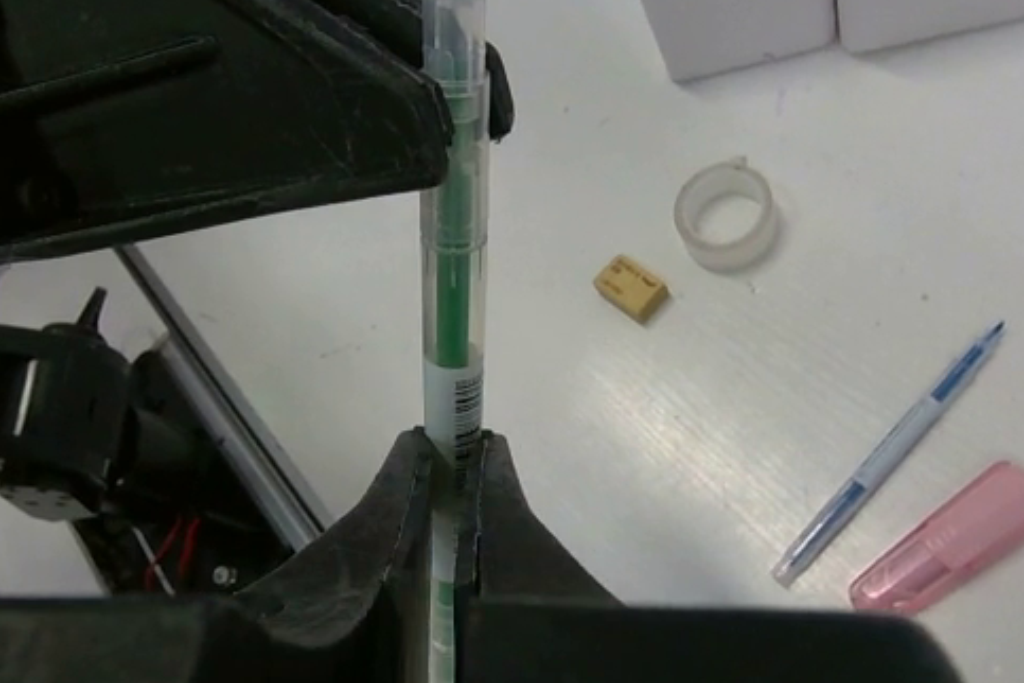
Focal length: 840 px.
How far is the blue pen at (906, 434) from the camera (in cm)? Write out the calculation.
True span: about 14.7 cm
Edges: (778, 581), (1003, 325)
Apparent span = sqrt((1003 - 778)^2 + (581 - 325)^2) = 341 px
Distance = focal length * true span / apparent span = 840 * 14.7 / 341 = 36.2 cm
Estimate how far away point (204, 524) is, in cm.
48.0
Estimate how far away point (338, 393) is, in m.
0.49
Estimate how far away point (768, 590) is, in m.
0.35
